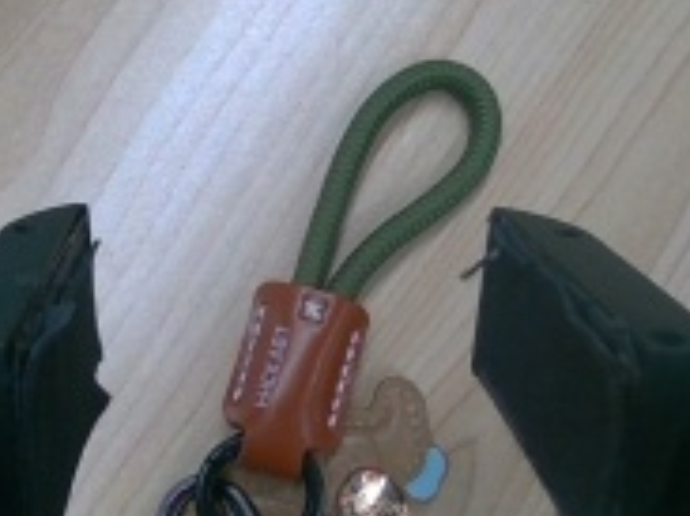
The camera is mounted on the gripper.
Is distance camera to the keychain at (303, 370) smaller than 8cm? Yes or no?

No

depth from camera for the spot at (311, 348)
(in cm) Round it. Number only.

18

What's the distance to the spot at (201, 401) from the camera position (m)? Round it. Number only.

0.19

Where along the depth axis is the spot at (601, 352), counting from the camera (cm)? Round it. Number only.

9

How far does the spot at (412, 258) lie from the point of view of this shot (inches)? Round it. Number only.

8

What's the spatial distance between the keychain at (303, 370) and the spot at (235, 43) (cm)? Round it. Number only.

8

